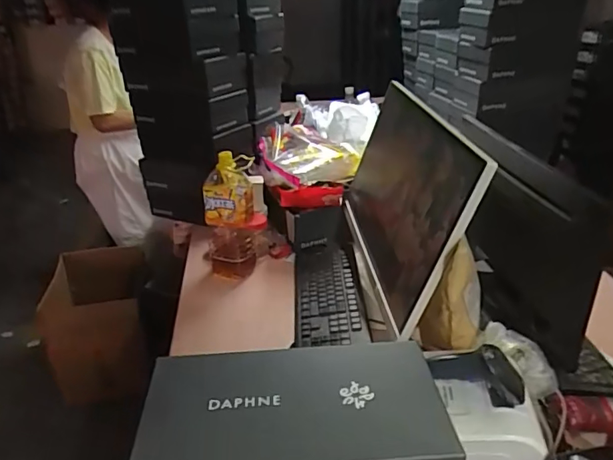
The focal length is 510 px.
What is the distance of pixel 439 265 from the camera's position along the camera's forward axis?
0.793 metres

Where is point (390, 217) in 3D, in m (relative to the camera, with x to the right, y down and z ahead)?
(0.170, -0.026, 1.029)

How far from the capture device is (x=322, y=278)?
3.814ft

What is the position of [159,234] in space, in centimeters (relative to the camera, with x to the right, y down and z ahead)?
(-56.4, 1.5, 196.4)

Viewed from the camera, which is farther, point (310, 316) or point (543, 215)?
point (310, 316)

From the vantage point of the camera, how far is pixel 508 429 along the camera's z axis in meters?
0.663

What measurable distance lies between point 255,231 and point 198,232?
0.269 m

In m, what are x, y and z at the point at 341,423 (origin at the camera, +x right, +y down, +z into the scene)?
(0.034, 0.185, 0.489)

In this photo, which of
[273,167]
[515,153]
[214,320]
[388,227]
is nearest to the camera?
[515,153]

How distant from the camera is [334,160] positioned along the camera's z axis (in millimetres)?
1369

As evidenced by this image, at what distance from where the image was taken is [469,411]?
696 mm

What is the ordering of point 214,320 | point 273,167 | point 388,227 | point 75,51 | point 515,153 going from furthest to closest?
point 75,51
point 273,167
point 214,320
point 388,227
point 515,153

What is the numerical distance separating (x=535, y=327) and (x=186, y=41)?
896 millimetres

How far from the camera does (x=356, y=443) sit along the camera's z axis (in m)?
0.467

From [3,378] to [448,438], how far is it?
6.485 ft

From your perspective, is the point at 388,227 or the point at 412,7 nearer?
the point at 388,227

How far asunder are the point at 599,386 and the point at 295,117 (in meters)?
1.602

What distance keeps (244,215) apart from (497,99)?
866 mm

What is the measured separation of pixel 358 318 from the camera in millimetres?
1037

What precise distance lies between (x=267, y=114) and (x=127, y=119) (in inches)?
26.04

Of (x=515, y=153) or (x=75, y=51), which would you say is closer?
(x=515, y=153)

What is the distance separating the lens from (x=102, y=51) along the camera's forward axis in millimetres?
1727

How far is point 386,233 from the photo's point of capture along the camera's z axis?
3.429ft
